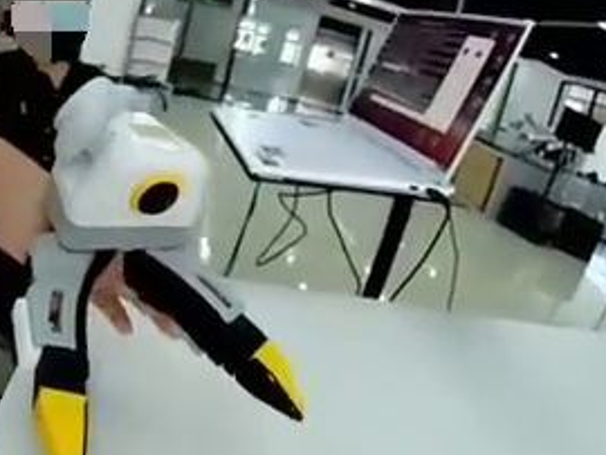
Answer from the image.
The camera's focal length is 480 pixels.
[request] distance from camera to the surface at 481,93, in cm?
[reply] ~59 cm
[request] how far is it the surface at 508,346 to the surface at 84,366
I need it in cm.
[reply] ~61 cm
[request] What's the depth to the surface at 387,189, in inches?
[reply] ~24 in
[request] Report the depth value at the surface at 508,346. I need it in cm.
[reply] ~64 cm
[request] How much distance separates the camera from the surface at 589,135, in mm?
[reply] ~4358 mm
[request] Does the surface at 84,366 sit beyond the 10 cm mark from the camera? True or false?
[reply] true
